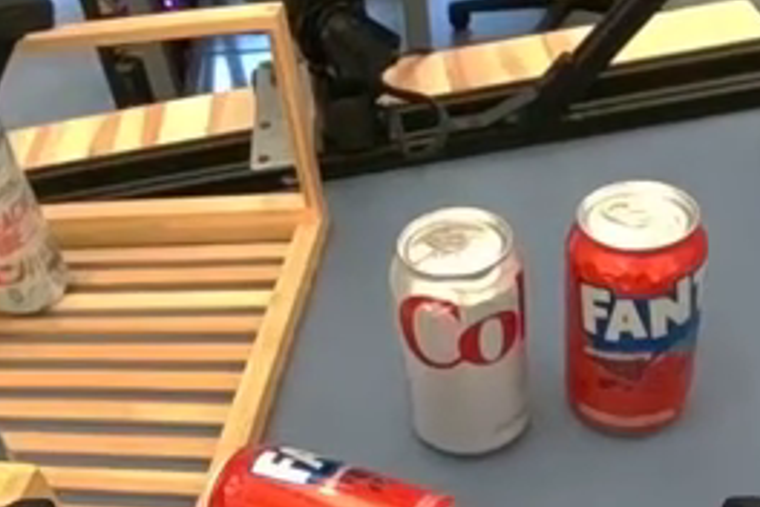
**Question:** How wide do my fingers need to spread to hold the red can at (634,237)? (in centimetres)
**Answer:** 5.8 centimetres

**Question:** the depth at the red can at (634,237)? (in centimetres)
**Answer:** 41.9 centimetres

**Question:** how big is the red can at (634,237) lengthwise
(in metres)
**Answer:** 0.126 metres

